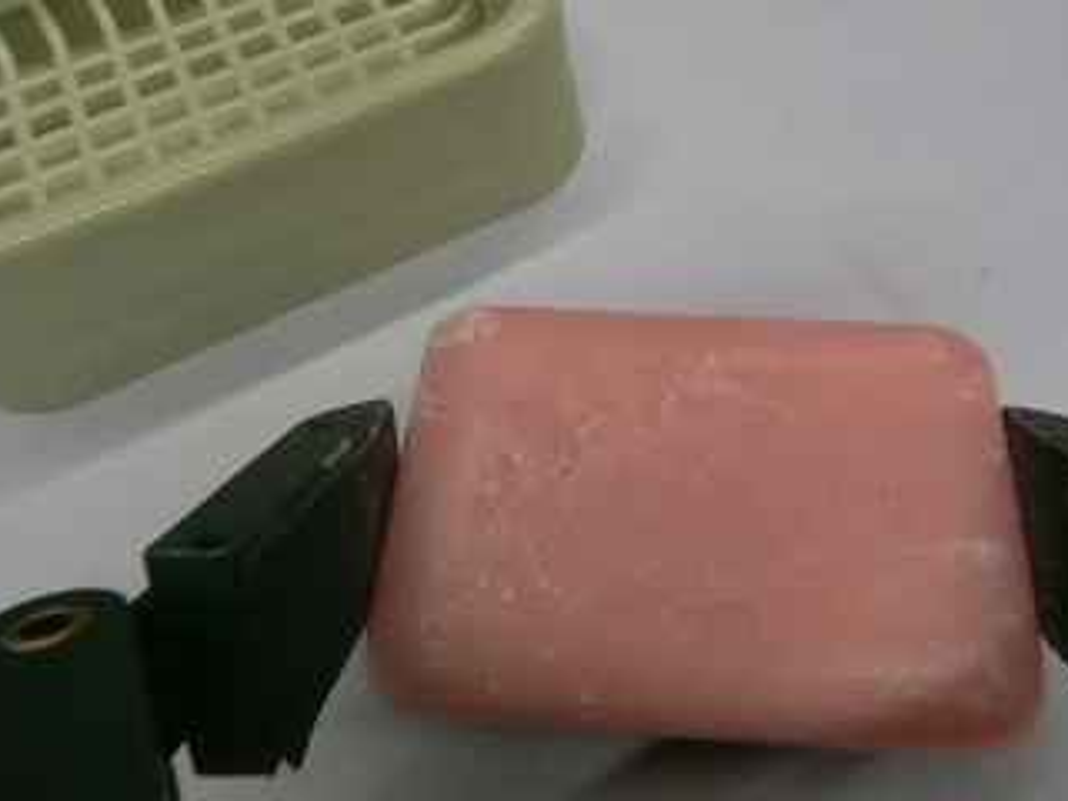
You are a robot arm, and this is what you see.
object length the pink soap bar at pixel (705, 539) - 2.7 in.
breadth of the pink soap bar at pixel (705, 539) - 1.8 in.
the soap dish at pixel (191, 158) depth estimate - 4.1 in.
